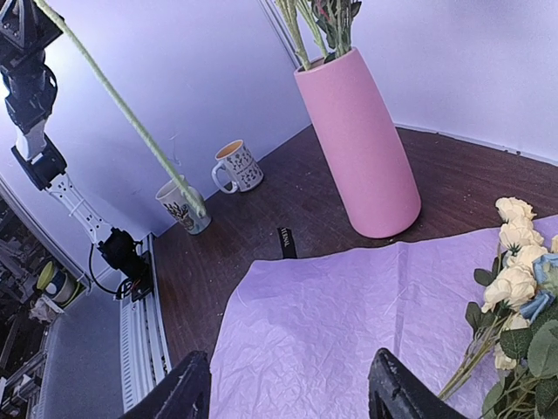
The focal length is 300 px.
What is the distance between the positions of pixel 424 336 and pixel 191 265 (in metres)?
0.511

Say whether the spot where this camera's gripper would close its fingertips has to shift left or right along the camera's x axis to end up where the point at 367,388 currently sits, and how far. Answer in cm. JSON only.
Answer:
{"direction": "right", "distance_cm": 9.2}

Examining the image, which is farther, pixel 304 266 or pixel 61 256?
pixel 61 256

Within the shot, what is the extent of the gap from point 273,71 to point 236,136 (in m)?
0.252

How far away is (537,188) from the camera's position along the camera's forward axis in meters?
0.346

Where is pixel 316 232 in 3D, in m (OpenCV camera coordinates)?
(0.059, 0.045, 0.536)

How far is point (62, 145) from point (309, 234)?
0.752 meters

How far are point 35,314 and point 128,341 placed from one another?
58.5cm

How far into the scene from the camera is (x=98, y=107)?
709mm

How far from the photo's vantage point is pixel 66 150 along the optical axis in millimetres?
701

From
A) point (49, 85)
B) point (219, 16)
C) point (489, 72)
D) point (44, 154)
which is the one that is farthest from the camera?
point (219, 16)

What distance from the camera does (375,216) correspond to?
41.1 cm

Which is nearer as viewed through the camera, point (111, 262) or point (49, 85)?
point (49, 85)

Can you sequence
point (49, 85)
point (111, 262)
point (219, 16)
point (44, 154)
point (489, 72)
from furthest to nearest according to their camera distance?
point (219, 16) > point (111, 262) > point (44, 154) > point (489, 72) > point (49, 85)

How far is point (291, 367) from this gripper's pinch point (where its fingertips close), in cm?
28.4

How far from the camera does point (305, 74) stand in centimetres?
32.2

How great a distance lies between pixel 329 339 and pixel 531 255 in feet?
0.860

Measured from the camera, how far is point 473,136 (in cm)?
52.2

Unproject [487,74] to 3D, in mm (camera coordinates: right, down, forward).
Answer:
(366, -238, 405)

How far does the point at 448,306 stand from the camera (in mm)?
305

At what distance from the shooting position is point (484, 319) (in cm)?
24.2

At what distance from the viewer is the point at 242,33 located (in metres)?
0.819

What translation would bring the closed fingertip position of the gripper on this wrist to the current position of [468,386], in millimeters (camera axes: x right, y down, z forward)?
(188, 128, 131)

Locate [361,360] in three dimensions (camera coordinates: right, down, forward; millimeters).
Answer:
(92, 180, 311)

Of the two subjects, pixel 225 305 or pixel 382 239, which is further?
pixel 225 305

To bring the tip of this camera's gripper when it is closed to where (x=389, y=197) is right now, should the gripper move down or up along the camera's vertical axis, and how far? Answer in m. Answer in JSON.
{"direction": "up", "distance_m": 0.068}

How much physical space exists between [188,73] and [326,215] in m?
0.601
